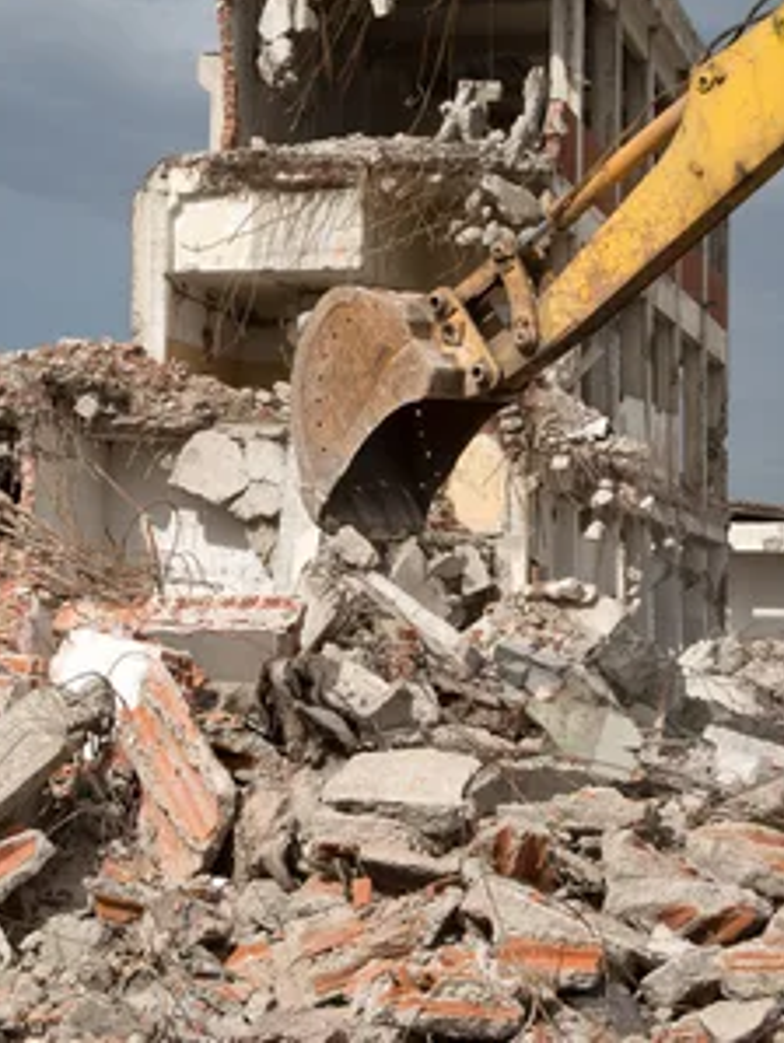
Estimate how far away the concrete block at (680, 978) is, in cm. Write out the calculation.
Endpoints: (639, 992), (721, 969)
True size ≈ 26.8 cm
Size in pixels = √((721 - 639)² + (992 - 969)²) = 85 px
Focal length ≈ 1910 px
Distance from the camera = focal length × true size / size in pixels = 1910 × 26.8 / 85 = 602.2 cm
